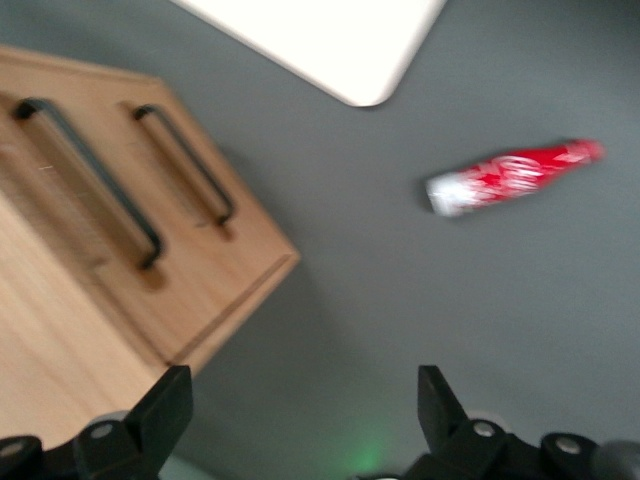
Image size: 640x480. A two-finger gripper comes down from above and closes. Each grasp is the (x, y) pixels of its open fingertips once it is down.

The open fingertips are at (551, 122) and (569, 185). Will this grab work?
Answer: No

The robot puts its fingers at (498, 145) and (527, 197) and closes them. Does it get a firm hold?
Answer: Yes

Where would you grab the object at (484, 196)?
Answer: [[497, 150], [513, 197]]

